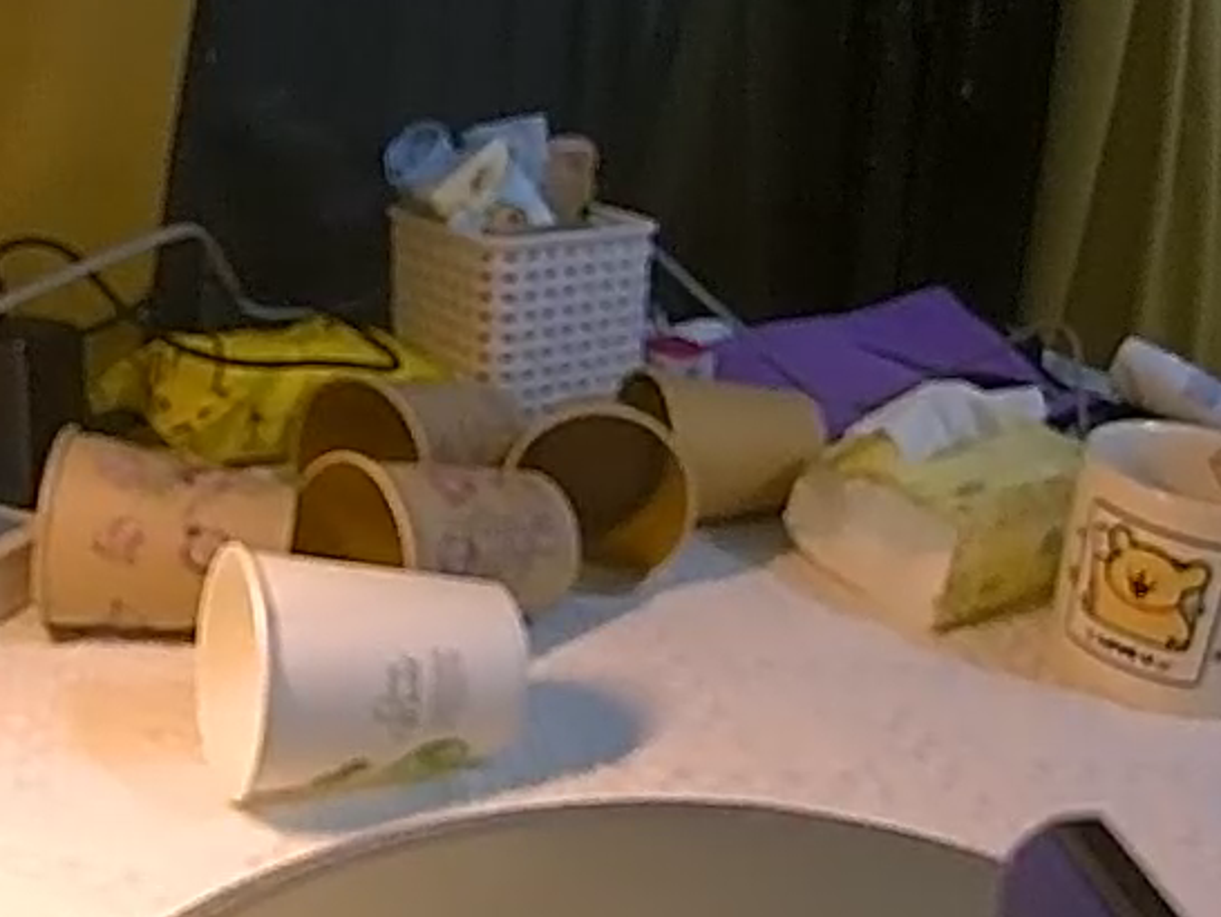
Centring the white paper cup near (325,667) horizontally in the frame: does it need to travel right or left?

right

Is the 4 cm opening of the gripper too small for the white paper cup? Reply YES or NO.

YES

